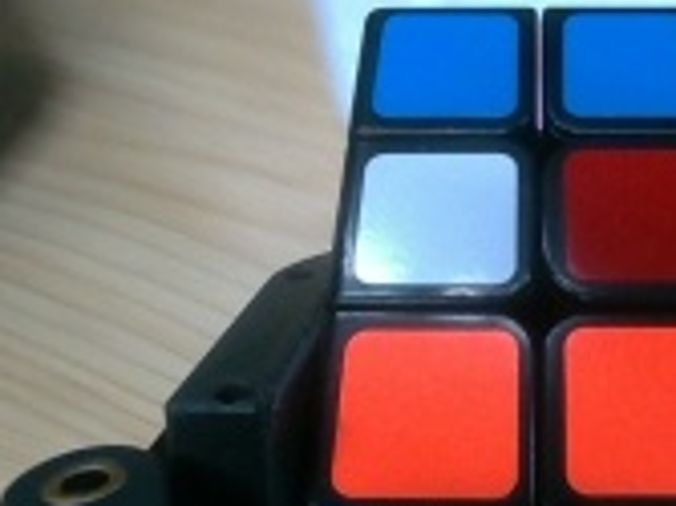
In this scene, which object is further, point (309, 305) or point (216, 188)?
point (216, 188)

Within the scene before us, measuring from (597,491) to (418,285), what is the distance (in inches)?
0.97

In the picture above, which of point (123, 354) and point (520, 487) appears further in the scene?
point (123, 354)

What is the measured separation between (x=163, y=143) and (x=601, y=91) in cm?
19.0

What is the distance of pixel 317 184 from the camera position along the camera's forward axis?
0.243 meters

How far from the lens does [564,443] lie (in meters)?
0.069

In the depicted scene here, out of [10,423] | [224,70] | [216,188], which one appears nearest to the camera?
[10,423]

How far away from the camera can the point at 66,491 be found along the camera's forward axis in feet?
0.240

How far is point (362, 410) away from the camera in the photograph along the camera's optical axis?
0.075 metres

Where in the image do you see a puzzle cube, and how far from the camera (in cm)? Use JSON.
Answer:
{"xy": [649, 244], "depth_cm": 7.7}

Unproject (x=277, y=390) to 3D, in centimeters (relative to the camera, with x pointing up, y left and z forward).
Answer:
(-1.1, 0.4, 7.2)

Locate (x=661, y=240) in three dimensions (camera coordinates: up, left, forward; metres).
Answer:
(0.001, -0.030, 0.077)

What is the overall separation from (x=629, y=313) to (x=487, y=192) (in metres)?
0.018

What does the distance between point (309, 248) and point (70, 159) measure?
0.254 ft

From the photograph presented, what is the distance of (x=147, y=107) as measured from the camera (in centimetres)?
27.2

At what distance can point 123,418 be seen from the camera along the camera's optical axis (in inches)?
8.43

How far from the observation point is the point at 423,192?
8.6 cm

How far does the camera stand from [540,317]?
7.8cm
